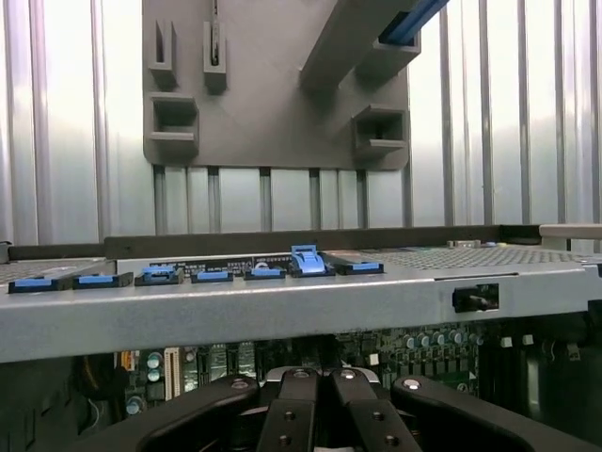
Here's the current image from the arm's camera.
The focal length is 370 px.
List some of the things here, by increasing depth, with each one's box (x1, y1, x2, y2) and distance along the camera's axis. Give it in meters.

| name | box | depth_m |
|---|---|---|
| blue and black latch | [8, 276, 71, 294] | 0.128 |
| blue and black latch | [72, 272, 134, 290] | 0.132 |
| grey metal computer chassis | [0, 249, 602, 363] | 0.133 |
| blue and black latch | [191, 271, 233, 283] | 0.139 |
| blue and black latch | [135, 266, 184, 286] | 0.142 |
| blue and black latch | [244, 267, 286, 281] | 0.144 |
| blue and black latch | [325, 254, 385, 276] | 0.156 |
| blue and black latch | [291, 245, 335, 278] | 0.159 |
| blue tool | [383, 0, 449, 46] | 0.262 |
| grey plastic tool holder | [142, 0, 416, 170] | 0.290 |
| grey plastic tool holder | [355, 33, 421, 81] | 0.292 |
| grey plastic tool holder | [352, 105, 409, 166] | 0.299 |
| green circuit board | [119, 324, 482, 415] | 0.300 |

